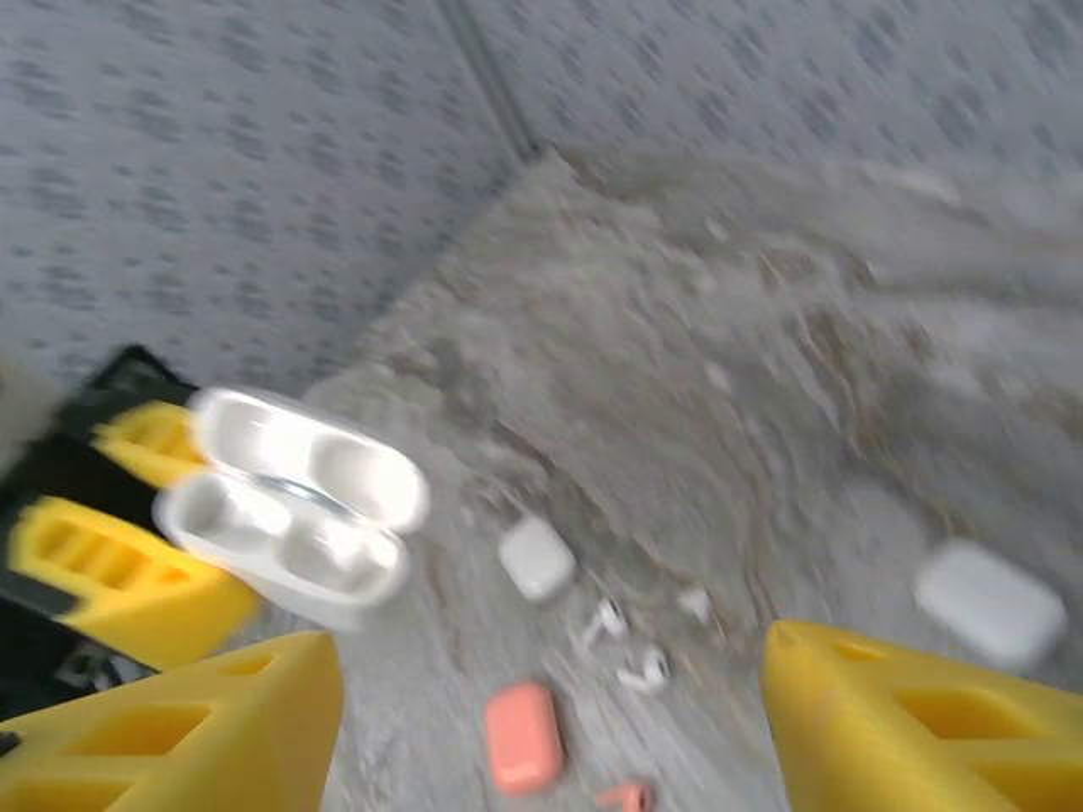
Say which is more distant from the camera: the white case @ [302, 503] or the white earbud @ [652, 677]. Answer in a sentence.

Of the white case @ [302, 503] and the white earbud @ [652, 677], the more distant from the viewpoint is the white earbud.

will need to grip the white case @ [302, 503], how wide is it
Round it. Tell me briefly.

The estimated width of the white case @ [302, 503] is 0.05 m.

